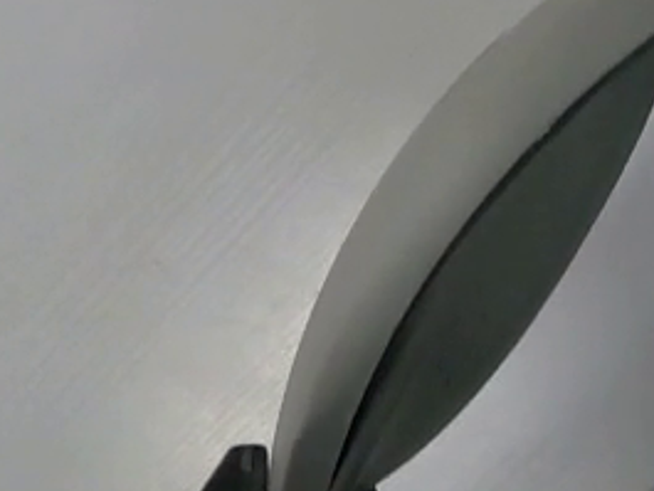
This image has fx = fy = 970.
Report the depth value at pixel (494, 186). about 8.9 centimetres
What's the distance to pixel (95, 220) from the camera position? about 37.5 centimetres
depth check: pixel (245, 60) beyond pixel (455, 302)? yes
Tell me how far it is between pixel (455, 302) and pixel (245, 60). about 27.4 centimetres
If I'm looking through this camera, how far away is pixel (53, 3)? about 37.6 centimetres
